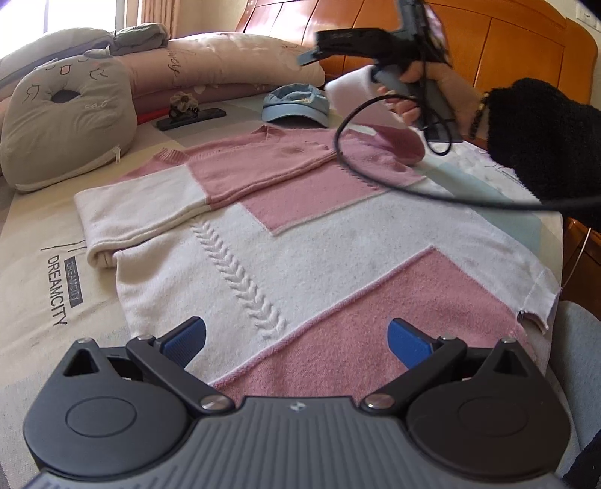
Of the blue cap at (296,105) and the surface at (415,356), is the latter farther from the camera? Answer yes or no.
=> No
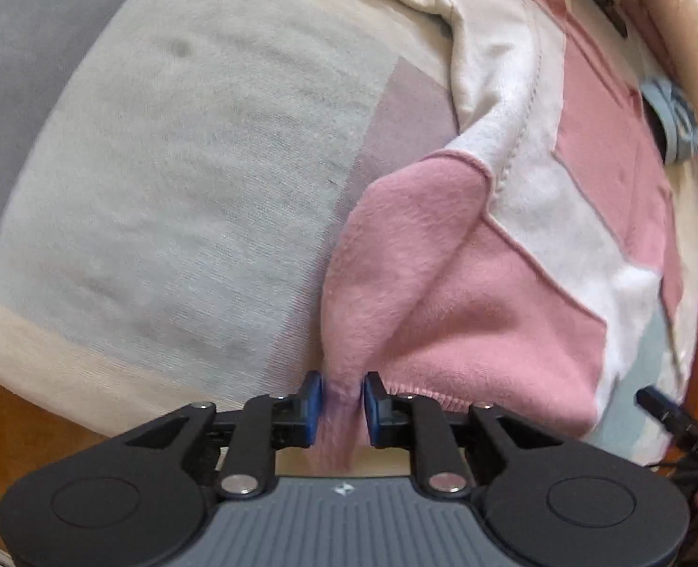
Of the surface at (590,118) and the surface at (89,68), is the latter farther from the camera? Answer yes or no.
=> No
